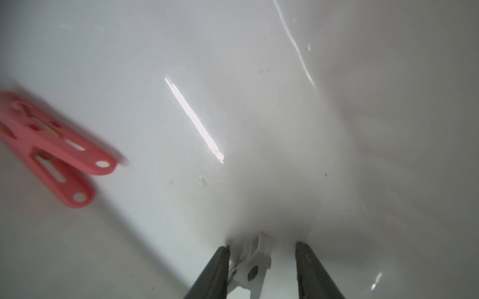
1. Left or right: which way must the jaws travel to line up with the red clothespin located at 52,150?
left
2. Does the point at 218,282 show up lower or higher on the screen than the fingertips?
lower
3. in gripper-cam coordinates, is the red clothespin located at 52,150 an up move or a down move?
up
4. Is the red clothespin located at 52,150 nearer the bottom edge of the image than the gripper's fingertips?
no
